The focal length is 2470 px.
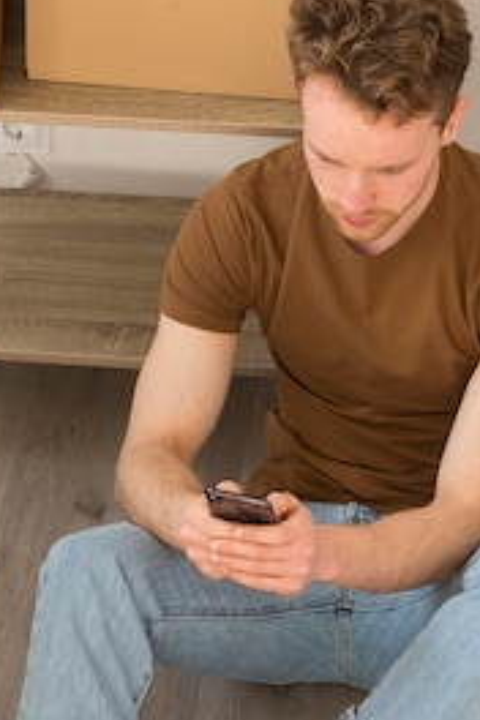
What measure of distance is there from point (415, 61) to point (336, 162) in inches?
5.0

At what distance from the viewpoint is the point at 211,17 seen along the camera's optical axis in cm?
282

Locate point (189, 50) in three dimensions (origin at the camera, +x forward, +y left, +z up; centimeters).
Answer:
(285, 6, 36)

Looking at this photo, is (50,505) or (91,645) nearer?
(91,645)

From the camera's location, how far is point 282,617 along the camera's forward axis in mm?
2565

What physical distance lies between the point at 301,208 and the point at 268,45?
39 cm

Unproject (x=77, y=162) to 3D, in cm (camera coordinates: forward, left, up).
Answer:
(341, 22, 27)

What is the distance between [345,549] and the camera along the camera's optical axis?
8.04 feet

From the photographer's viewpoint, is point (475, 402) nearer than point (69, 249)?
Yes

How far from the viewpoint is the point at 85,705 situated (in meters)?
2.43

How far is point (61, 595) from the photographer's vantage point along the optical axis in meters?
2.47

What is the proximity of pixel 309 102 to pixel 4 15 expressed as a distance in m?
0.77

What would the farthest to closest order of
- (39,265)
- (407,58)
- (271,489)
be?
(39,265) → (271,489) → (407,58)

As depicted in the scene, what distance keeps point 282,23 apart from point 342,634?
0.71 meters

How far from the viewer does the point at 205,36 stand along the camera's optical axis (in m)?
2.84

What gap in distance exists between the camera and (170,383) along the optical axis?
8.42 ft

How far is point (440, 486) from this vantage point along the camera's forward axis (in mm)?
2516

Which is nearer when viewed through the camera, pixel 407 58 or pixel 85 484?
pixel 407 58

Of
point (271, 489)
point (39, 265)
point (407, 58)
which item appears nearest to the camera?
point (407, 58)

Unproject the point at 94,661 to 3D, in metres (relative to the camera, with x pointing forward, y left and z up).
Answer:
(2.45, 0.15, -0.30)

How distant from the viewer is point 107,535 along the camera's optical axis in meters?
2.52

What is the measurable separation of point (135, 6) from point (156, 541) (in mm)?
663

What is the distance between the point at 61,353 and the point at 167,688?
0.47m
